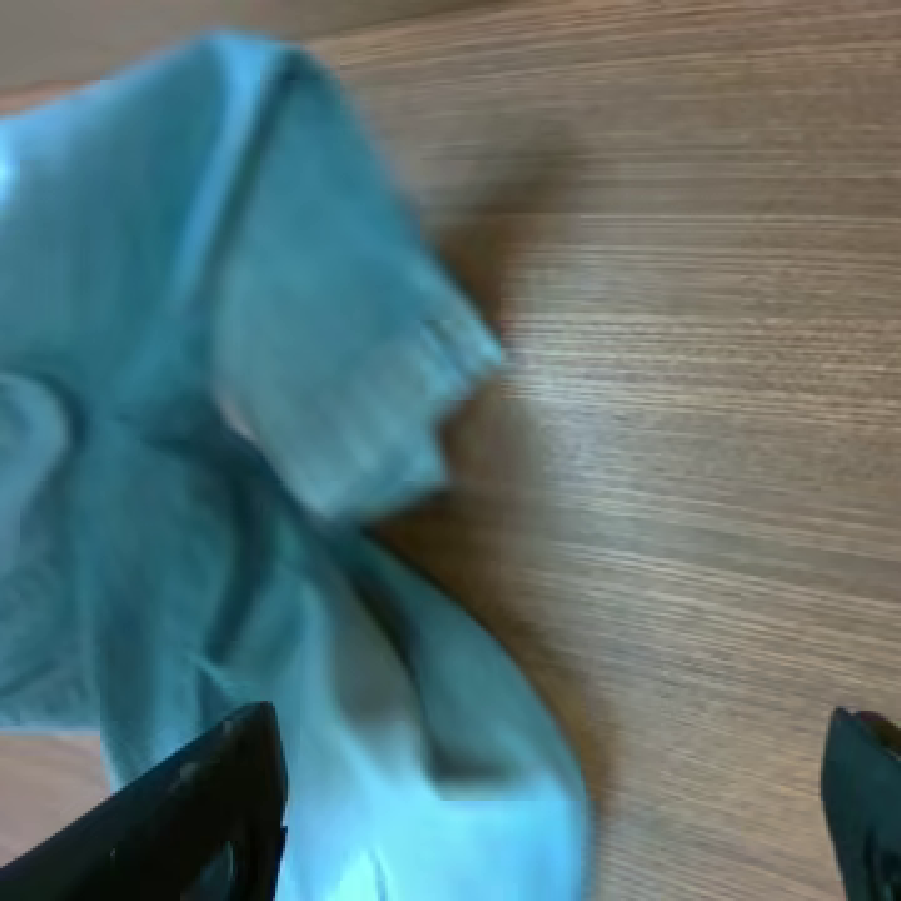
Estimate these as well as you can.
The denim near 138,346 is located 0.257m from the end effector's fingertips.
